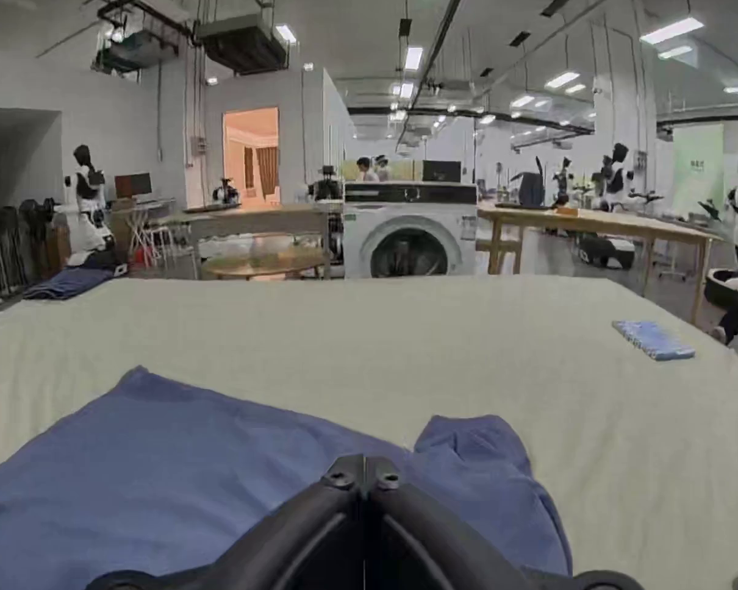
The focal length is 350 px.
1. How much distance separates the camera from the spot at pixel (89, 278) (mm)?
915 millimeters
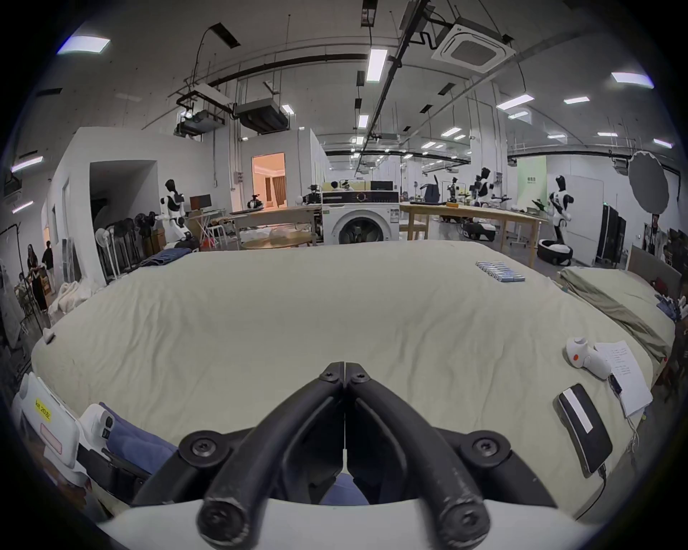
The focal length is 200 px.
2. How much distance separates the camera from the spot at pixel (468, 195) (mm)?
5468 millimeters
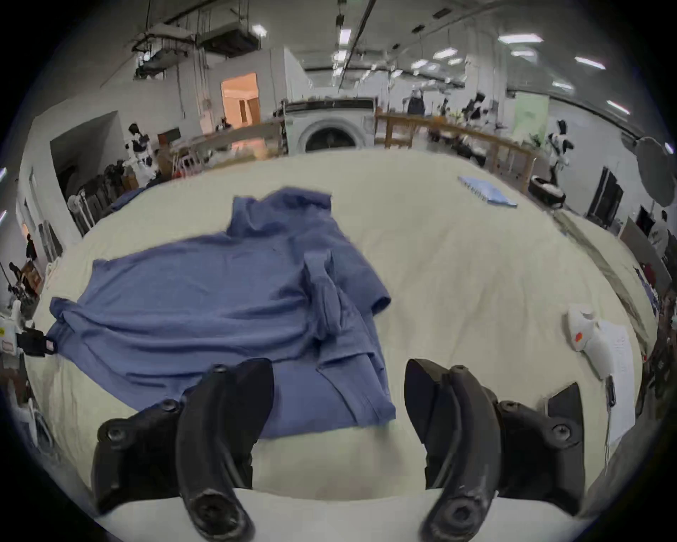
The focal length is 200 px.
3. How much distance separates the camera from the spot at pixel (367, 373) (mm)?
149 millimeters
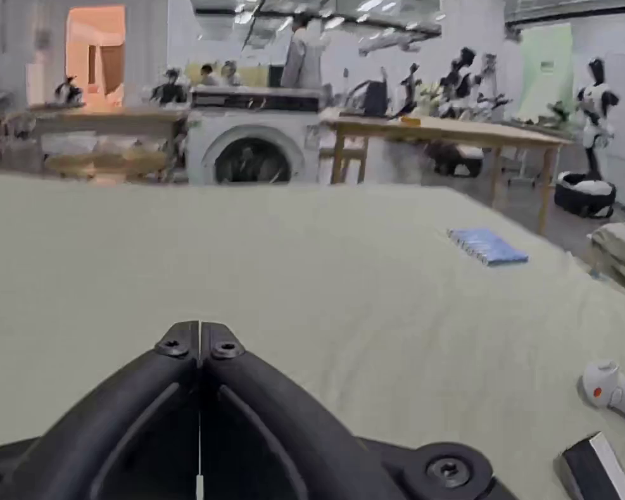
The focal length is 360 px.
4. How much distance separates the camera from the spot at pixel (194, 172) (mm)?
1511 millimeters
